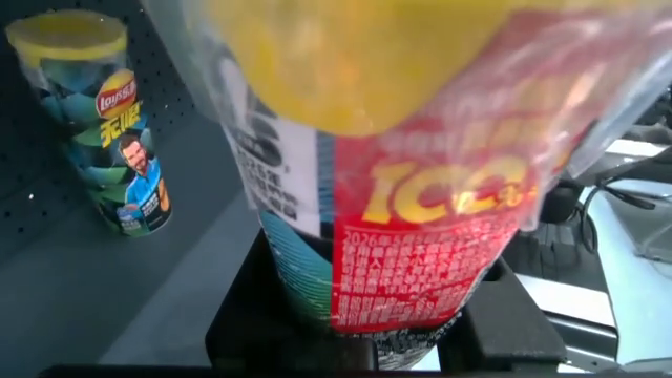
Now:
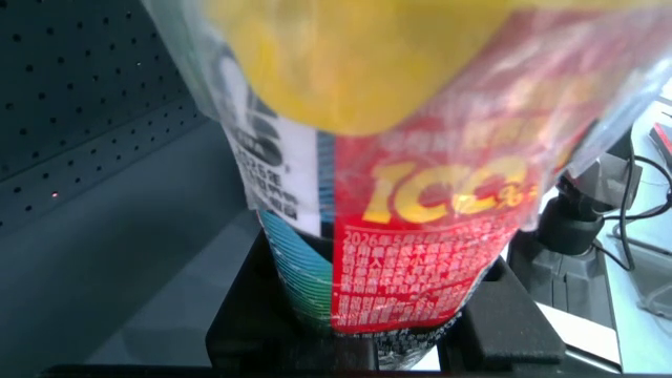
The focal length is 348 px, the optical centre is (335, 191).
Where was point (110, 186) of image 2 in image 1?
[61, 229]
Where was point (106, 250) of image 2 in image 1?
[60, 300]
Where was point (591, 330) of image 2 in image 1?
[583, 298]
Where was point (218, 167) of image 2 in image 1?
[177, 190]
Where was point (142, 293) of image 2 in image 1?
[102, 341]
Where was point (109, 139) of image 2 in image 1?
[50, 180]
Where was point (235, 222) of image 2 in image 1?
[199, 246]
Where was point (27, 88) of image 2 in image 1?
out of view
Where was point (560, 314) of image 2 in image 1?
[550, 285]
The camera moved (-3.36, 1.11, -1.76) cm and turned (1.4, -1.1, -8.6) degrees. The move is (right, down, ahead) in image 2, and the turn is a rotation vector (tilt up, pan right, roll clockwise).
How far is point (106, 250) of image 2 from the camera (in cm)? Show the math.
Same point in image 1: (60, 300)
Lens distortion: small
With the camera's turn undone = (60, 300) rotated by (-1.4, 1.1, 8.6) degrees = (55, 266)
Disparity in x = 55 - 106 = -51 px
Pixels from centre = 55 - 335 = -280 px
Depth = (focal length * move right - pixels from centre * move ahead) / disparity = (348 * (-3.36) - (-280) * (-1.76)) / (-51) = (-1169.28 - 492.8) / (-51) = -1662.08 / (-51) = 32.6 cm
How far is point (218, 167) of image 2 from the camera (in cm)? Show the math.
Same point in image 1: (177, 190)
Lens distortion: small
With the camera's turn undone = (177, 190) rotated by (-1.4, 1.1, 8.6) degrees = (186, 176)
Disparity in x = 186 - 218 = -32 px
Pixels from centre = 186 - 335 = -149 px
Depth = (focal length * move right - pixels from centre * move ahead) / disparity = (348 * (-3.36) - (-149) * (-1.76)) / (-32) = (-1169.28 - 262.24) / (-32) = -1431.52 / (-32) = 44.7 cm
